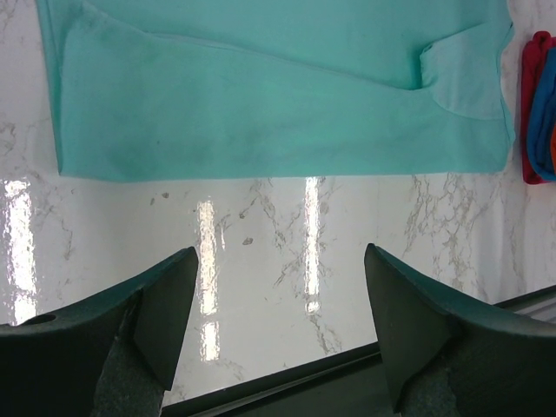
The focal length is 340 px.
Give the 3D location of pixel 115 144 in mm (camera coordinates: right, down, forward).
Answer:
(-127, -50, 257)

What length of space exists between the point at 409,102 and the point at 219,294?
0.317 meters

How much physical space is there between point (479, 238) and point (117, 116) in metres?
0.514

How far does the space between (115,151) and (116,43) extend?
0.263 ft

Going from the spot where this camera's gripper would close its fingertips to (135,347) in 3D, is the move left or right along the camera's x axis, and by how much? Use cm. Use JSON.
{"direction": "left", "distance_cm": 3.6}

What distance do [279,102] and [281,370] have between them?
27.1 cm

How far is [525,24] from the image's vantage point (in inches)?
21.26

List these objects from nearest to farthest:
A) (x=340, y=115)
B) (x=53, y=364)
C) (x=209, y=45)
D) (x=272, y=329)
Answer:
(x=53, y=364)
(x=209, y=45)
(x=272, y=329)
(x=340, y=115)

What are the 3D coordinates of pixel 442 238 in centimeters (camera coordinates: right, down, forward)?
(22.2, 4.0, 47.1)

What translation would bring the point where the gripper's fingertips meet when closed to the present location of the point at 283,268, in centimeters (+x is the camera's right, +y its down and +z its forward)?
(0.3, 4.0, 19.4)

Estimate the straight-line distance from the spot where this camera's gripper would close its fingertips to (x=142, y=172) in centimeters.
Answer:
17.0

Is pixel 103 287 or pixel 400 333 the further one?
pixel 103 287

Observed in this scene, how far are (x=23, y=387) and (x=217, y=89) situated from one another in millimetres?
276

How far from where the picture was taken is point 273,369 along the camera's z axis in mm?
346

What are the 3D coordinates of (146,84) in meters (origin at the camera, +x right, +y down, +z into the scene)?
(-0.107, -0.099, 0.266)

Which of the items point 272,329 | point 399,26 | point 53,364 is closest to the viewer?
point 53,364

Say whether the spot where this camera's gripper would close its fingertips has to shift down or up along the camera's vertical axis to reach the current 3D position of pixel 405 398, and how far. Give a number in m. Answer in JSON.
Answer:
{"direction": "down", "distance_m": 0.036}

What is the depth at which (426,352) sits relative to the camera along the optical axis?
0.273ft

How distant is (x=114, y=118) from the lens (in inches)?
10.06

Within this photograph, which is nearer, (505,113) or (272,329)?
(272,329)

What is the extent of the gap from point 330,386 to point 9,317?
0.313m

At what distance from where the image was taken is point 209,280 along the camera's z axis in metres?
0.305

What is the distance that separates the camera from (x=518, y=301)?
594 millimetres

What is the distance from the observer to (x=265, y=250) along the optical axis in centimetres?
33.2

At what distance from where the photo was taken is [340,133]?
1.201 feet

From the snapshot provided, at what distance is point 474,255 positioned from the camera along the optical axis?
51.4 centimetres

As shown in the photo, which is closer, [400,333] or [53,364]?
[53,364]
